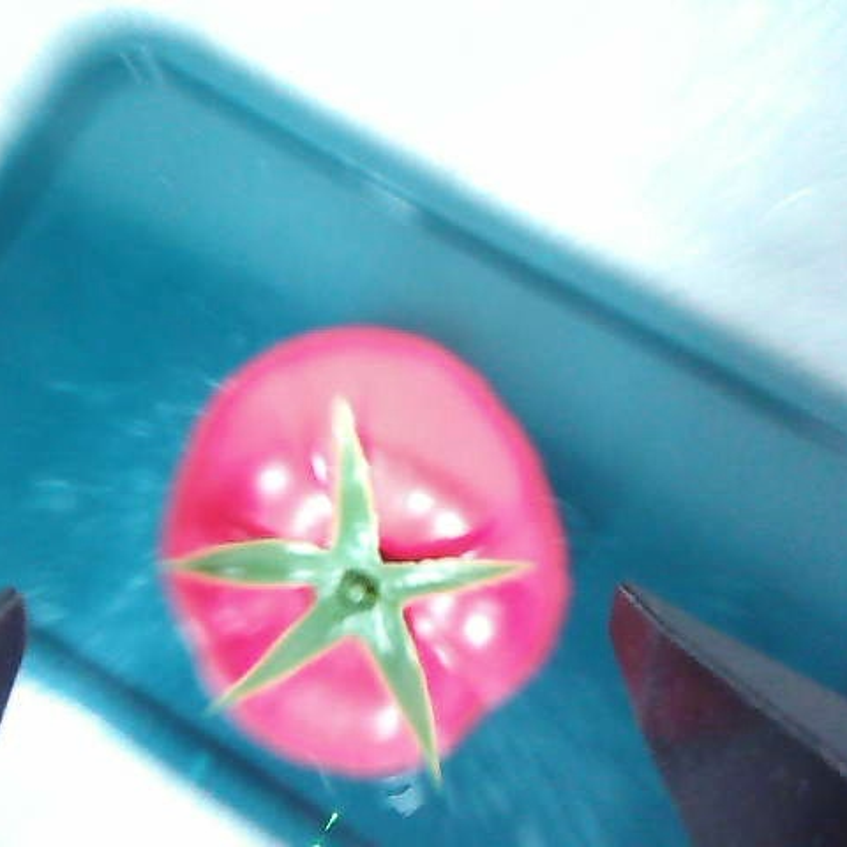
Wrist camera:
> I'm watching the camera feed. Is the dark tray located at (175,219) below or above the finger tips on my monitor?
above
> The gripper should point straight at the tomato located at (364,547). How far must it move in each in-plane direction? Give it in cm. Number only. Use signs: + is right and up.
(0.7, 0.5)
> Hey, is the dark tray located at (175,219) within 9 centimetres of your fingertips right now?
no
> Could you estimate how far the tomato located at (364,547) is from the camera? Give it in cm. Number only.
13.1
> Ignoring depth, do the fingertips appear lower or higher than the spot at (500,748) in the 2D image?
higher
